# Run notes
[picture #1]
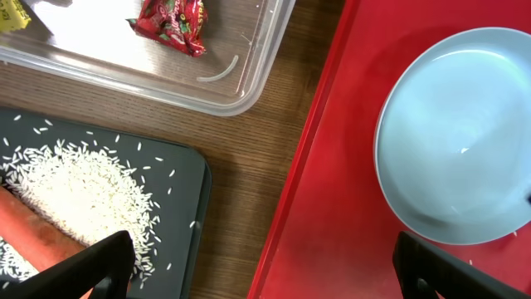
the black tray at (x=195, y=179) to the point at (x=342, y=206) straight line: 135 millimeters
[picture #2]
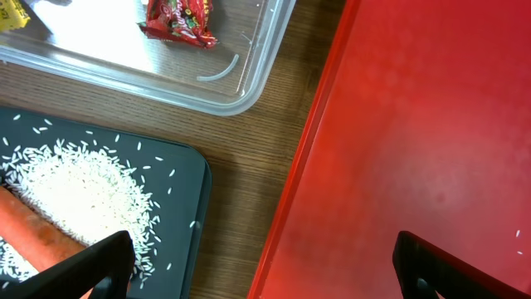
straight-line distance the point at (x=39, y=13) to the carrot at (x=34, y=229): 166 millimeters
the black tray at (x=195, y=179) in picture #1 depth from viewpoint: 232 millimeters
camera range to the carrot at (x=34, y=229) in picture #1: 210 millimeters
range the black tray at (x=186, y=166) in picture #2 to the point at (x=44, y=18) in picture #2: 156 millimeters
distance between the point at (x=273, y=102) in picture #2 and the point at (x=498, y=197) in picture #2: 238 millimeters
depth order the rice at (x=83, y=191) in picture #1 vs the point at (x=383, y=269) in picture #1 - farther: the point at (x=383, y=269) in picture #1
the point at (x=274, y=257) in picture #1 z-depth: 250 millimeters
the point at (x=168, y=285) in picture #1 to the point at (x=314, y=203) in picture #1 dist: 152 millimeters
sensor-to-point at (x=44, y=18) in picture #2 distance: 204 millimeters
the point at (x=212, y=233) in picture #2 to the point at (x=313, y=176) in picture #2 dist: 104 millimeters
